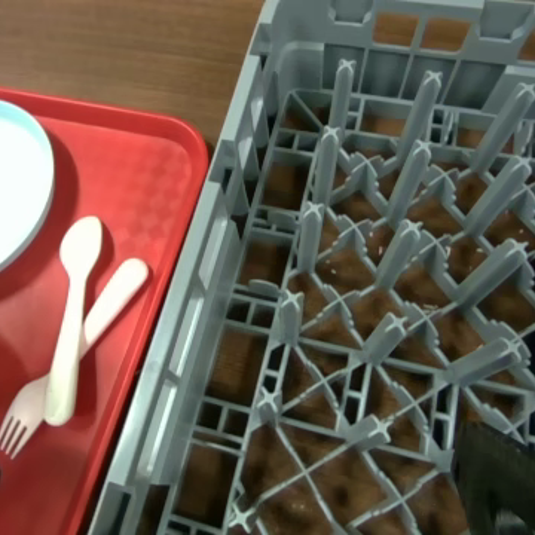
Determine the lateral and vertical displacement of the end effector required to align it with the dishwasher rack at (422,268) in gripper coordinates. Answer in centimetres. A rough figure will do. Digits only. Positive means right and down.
[14, 7]
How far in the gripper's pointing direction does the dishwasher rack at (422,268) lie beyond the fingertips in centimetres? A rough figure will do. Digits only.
23
